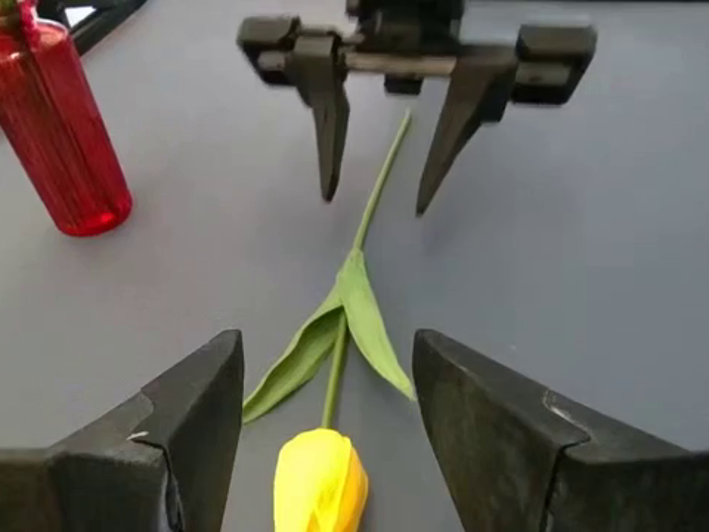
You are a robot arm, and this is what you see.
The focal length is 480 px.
Q1. Which one is the hand closer to, the yellow tulip at x=319, y=486 or the green tulip stem at x=340, y=348?
A1. the yellow tulip

Q2. how far to strafe and how far to raise or lower to aim at the red vase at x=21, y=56
Roughly is fine.
A2. left: 6 in and up: 3 in

Q3. Is the leaf at x=365, y=324 within 1.1 in of the gripper's line of approach?
A3. no

Q4. tcp to the leaf at x=365, y=324 along the approach axis, how far
Roughly is fine.
A4. 5 in

Q5. Distance from the jaw tips to the red vase along the approach axis? Roughly is fine.
A5. 6 in

